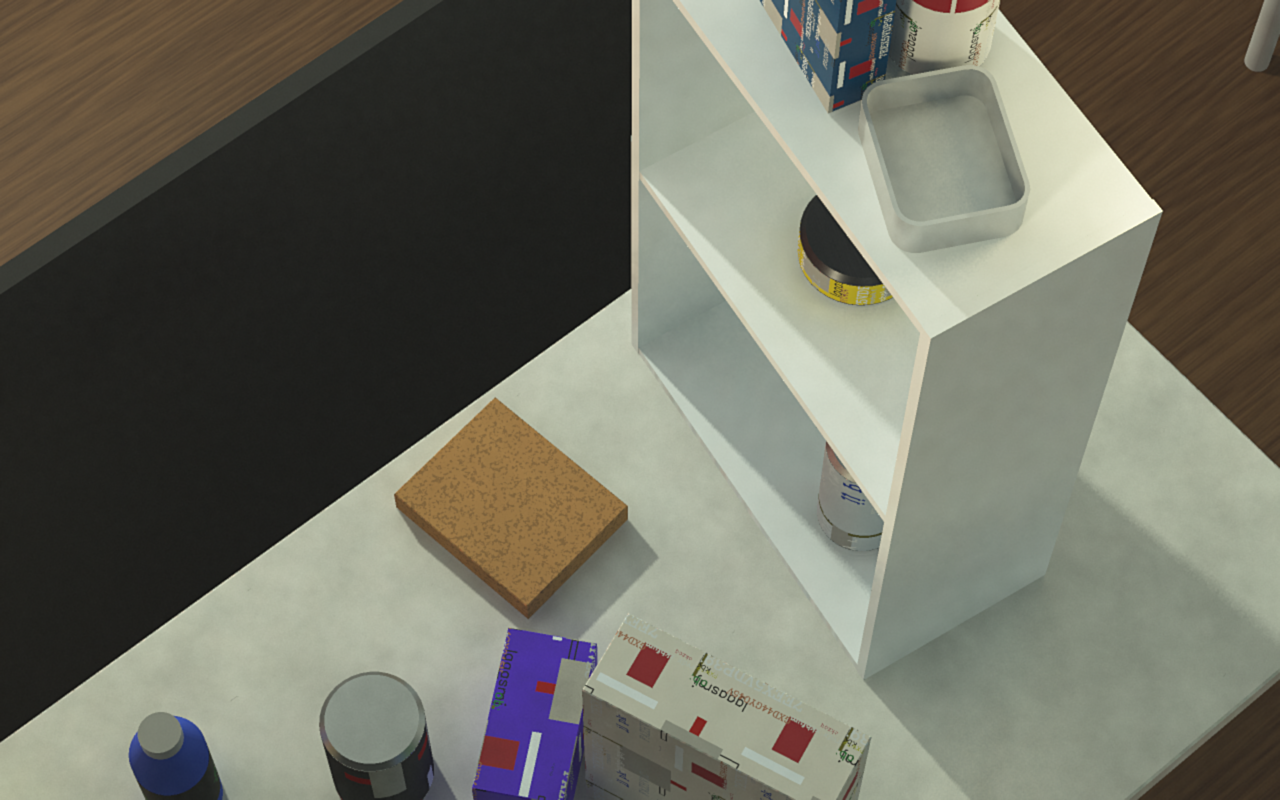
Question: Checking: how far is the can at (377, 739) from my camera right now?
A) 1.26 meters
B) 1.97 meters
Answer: B) 1.97 meters

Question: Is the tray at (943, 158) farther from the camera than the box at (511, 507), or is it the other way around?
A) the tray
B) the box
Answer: B) the box

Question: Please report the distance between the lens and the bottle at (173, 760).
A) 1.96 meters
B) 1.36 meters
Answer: A) 1.96 meters

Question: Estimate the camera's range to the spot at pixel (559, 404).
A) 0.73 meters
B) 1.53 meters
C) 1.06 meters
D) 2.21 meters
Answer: D) 2.21 meters

